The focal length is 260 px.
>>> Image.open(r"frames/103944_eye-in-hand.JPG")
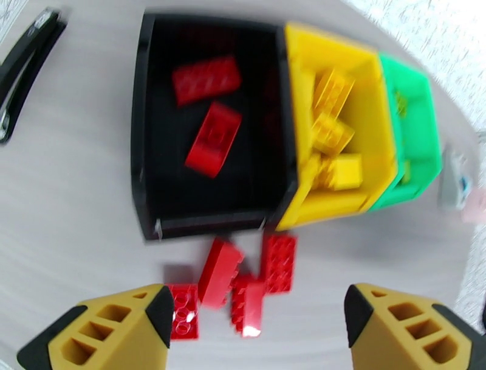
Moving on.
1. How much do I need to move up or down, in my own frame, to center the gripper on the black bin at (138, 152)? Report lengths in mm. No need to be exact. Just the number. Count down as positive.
-30
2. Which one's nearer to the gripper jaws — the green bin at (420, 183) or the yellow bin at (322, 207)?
yellow bin
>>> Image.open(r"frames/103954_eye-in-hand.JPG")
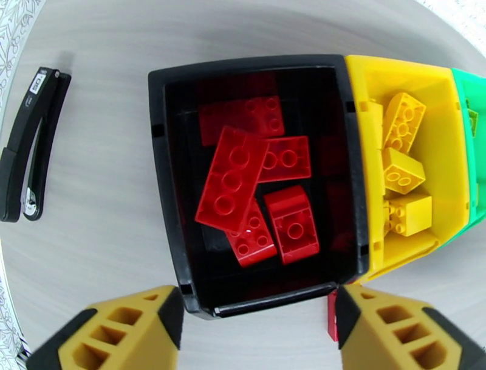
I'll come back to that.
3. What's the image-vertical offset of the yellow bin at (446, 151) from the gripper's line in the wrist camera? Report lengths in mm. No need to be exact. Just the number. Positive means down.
-26
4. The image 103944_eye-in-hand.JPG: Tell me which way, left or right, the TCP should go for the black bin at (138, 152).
left
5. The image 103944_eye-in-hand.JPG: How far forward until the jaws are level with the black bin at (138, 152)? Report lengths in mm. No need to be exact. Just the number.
85
